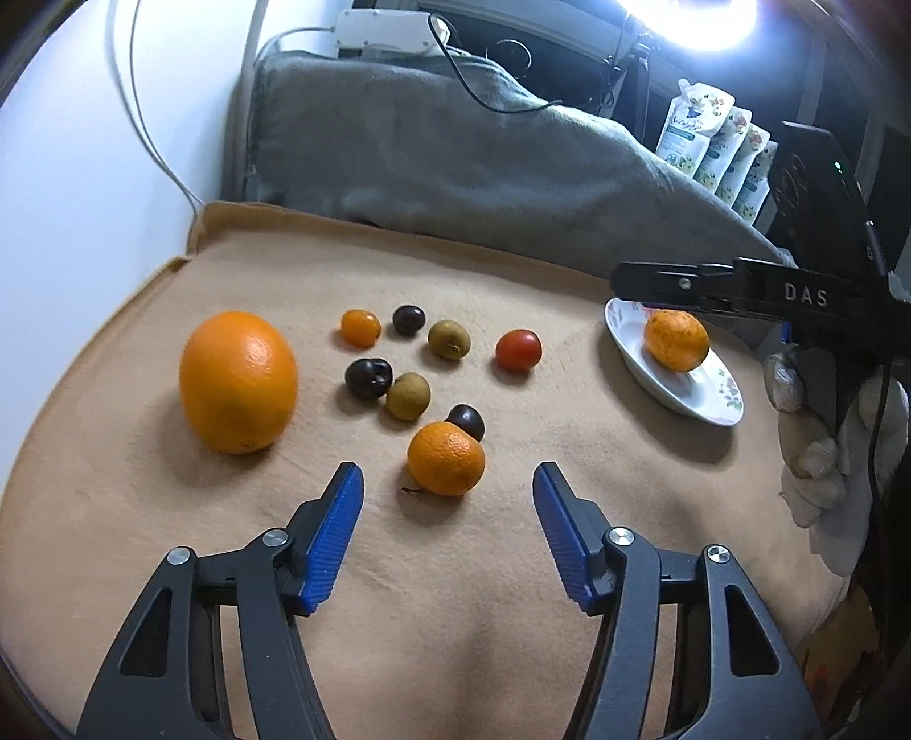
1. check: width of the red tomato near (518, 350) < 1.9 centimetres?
no
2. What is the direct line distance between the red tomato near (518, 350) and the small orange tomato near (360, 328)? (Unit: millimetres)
roughly 108 millimetres
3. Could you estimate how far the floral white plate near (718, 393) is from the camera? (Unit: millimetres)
roughly 287 millimetres
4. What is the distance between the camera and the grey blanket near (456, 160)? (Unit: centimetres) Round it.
roughly 28 centimetres
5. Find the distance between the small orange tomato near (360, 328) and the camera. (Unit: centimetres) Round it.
roughly 22 centimetres
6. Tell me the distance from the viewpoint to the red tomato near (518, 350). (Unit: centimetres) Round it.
roughly 24 centimetres
